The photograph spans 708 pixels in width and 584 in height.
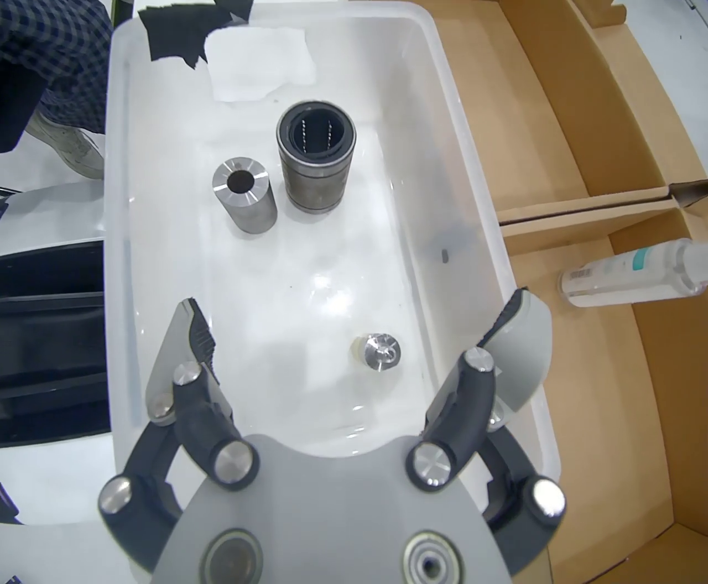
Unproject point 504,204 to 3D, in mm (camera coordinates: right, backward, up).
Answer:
(159, -251, 76)

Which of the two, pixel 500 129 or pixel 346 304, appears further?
pixel 500 129

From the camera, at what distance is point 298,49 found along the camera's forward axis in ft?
0.583

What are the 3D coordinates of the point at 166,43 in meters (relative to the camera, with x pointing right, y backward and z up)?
(-0.111, -0.158, 0.152)

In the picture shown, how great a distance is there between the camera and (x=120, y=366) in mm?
108

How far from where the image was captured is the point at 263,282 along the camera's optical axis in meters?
0.221

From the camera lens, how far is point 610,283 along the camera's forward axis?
19.1 cm

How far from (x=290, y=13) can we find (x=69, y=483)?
2.171 feet

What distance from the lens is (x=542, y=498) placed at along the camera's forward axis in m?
0.061

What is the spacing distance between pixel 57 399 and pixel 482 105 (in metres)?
0.786

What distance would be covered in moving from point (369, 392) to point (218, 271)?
6.22 inches

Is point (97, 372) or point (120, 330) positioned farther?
point (97, 372)

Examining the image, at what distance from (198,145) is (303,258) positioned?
143 mm

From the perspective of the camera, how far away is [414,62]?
17.7cm

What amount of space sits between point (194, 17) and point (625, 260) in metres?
0.339

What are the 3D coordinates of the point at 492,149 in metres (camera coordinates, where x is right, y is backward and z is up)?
(0.154, -0.261, 0.135)

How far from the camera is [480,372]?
7.9 cm

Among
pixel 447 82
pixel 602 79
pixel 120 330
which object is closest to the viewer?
pixel 120 330

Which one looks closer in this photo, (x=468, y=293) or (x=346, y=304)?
(x=468, y=293)

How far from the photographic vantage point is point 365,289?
0.228 meters

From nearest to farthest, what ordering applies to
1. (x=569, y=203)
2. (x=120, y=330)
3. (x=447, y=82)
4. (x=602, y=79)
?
(x=120, y=330) < (x=447, y=82) < (x=569, y=203) < (x=602, y=79)

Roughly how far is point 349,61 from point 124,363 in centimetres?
23.8

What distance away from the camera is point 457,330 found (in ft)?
0.596
